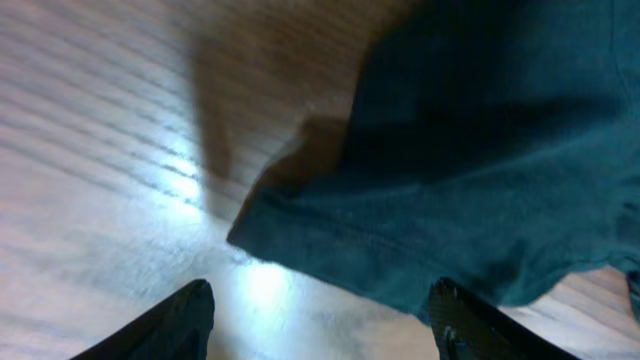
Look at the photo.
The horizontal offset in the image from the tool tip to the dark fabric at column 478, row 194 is 6cm to the right.
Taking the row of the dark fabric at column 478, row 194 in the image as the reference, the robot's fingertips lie below it.
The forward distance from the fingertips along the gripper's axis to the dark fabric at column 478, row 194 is 4cm.
